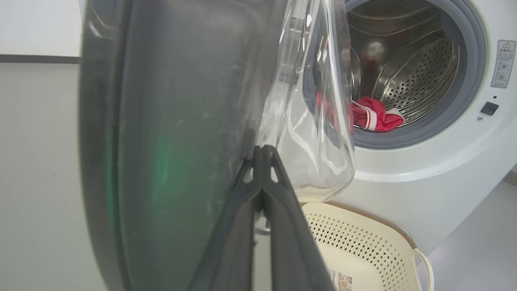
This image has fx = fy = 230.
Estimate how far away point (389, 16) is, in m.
0.704
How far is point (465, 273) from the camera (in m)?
0.670
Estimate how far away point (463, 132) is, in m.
0.460
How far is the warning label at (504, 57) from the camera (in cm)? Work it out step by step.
True span ≈ 8.2 cm
Edges: (499, 87), (507, 40)
Span in pixels = √((507 - 499)² + (87 - 40)²) = 48 px
Distance = focal length × true span / span in pixels = 230 × 8.2 / 48 = 39.3 cm
